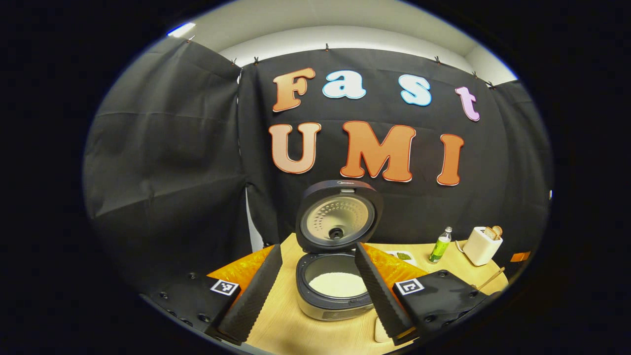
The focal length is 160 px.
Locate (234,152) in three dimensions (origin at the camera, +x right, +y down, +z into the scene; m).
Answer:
(-0.535, -0.209, 0.928)

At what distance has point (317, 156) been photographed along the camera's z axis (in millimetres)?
833

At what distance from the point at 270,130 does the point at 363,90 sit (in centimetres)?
60.4

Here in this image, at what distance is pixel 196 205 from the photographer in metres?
0.627

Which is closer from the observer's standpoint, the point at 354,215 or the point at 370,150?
the point at 354,215

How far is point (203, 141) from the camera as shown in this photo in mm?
678

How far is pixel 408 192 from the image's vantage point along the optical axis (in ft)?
2.322

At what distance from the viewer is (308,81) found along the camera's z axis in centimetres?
78.0

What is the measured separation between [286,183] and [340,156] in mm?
373

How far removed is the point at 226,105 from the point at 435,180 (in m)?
1.355

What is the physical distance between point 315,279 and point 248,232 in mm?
837

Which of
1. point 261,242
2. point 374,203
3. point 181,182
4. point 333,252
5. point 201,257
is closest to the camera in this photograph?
point 374,203

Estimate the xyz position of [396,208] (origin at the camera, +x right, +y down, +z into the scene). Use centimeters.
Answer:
(42.0, 16.8, 73.5)

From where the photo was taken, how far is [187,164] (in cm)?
58.4

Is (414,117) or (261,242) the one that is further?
(261,242)

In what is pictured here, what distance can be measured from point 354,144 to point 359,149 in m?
0.040

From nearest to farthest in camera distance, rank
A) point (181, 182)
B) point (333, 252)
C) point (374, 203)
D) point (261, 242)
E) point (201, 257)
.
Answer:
1. point (374, 203)
2. point (333, 252)
3. point (181, 182)
4. point (201, 257)
5. point (261, 242)

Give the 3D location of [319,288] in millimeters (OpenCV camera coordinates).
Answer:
(12, 364, 364)

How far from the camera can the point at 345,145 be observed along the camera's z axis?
0.774 meters

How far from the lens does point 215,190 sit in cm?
75.6

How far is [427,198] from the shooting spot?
679 mm

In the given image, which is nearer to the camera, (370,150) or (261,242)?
(370,150)

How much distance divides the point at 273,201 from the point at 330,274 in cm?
75.6
